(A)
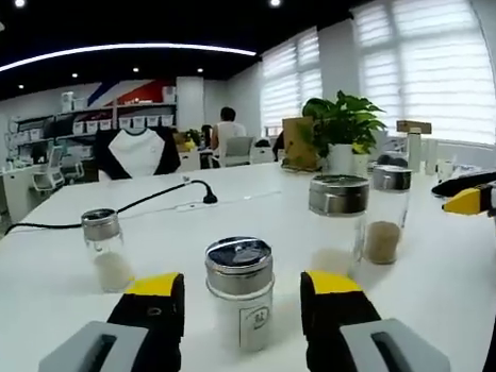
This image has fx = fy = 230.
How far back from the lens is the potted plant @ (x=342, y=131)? 0.844 meters
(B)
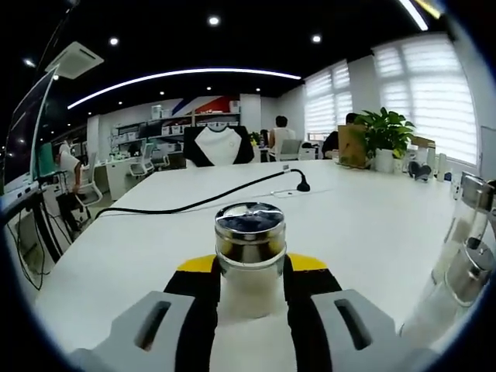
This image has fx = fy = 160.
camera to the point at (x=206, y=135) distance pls 0.980 meters
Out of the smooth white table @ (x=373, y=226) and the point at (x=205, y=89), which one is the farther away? The point at (x=205, y=89)
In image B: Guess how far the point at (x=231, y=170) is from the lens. 0.795 meters
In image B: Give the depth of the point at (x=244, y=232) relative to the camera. 0.081 meters
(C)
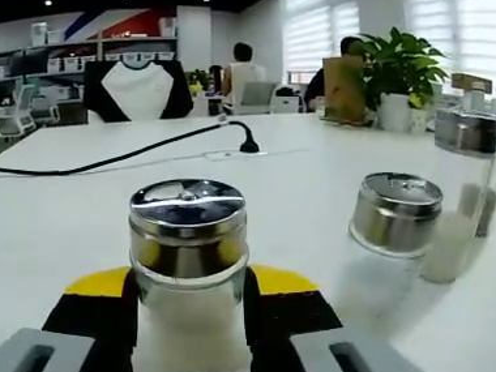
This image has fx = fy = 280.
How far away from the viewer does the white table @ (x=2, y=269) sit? 0.140 meters
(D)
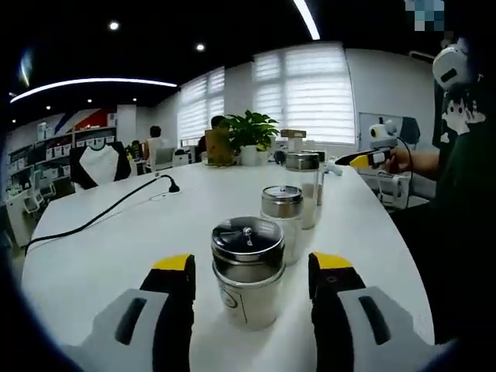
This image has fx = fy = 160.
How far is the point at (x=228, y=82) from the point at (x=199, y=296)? 3.412 meters
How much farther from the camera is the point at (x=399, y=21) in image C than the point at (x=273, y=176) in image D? 1.362 meters
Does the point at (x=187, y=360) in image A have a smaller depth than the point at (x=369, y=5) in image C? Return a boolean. True
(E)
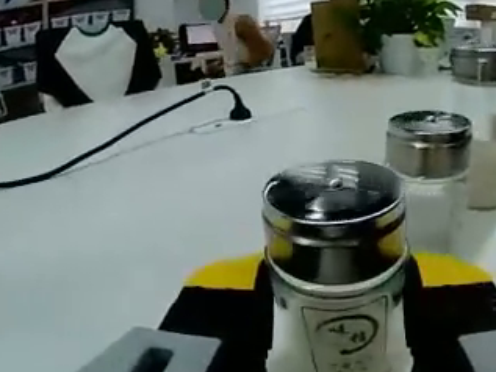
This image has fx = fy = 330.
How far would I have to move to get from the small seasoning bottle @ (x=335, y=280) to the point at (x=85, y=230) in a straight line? 0.238 meters
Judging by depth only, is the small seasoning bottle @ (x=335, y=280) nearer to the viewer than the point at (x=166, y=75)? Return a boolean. True
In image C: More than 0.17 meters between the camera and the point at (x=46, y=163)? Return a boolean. True
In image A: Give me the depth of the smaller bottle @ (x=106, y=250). 0.191 meters
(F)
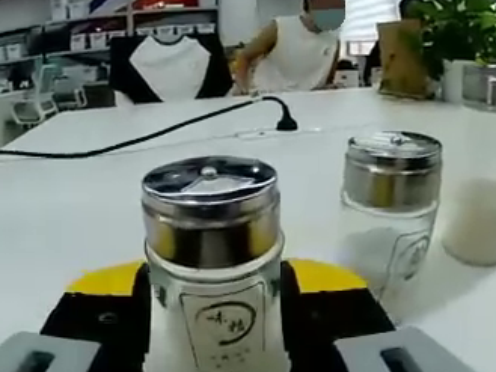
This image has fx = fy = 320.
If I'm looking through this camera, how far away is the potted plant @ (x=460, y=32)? 0.654 meters
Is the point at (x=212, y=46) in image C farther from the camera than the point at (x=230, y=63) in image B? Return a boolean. True
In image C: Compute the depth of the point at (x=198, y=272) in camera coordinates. 0.086 meters
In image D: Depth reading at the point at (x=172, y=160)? 2.560 meters
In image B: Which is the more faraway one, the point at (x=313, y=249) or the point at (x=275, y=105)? The point at (x=275, y=105)
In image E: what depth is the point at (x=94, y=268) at 0.210 meters
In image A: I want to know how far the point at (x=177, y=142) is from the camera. 2.743 meters
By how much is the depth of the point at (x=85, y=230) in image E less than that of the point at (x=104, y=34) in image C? 3.692 meters
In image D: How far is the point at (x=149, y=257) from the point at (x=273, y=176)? 0.584 meters
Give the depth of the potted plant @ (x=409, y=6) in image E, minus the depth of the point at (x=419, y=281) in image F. 0.579 meters
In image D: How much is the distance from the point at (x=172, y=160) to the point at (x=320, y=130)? 2.481 meters
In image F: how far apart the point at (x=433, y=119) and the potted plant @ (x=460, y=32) 0.340 meters
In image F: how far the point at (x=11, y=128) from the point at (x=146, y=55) 2.548 meters
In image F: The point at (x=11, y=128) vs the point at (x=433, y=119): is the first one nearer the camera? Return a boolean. False
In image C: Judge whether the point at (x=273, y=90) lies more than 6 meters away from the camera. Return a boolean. False
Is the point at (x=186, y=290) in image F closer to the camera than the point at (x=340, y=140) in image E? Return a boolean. True
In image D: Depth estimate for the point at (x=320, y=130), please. 2.246 meters
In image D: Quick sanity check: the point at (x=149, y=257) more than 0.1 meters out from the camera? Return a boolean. True
